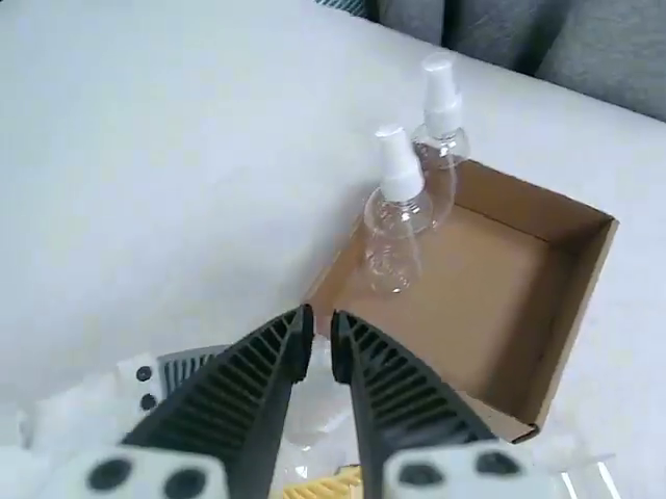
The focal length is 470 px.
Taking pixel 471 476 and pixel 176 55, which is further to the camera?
pixel 176 55

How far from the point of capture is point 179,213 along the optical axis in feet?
1.249

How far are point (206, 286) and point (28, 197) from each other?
0.181m

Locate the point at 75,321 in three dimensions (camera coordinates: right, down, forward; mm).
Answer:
(-192, 52, 340)

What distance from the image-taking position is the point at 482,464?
0.077 meters

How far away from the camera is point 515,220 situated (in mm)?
358

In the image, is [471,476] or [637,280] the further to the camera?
[637,280]

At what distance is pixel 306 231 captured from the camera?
0.370 m

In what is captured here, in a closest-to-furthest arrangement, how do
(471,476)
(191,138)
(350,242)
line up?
1. (471,476)
2. (350,242)
3. (191,138)

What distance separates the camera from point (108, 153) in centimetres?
41.2

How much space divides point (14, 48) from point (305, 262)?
0.398 metres

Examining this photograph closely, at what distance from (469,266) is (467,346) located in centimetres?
6.2

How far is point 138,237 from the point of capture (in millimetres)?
371

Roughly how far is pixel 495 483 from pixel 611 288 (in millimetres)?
321

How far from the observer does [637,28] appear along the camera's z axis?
1.285ft

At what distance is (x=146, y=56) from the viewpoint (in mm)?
468

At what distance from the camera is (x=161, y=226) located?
1.233 feet

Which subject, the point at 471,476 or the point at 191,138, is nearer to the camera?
the point at 471,476

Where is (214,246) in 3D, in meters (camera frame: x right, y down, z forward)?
(-0.099, -0.002, 0.366)

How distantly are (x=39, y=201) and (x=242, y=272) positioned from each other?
18.9cm

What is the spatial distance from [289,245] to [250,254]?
0.031m

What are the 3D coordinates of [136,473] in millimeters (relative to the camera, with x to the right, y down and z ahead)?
(-31, 34, 71)

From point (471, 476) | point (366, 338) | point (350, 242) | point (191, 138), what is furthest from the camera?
point (191, 138)
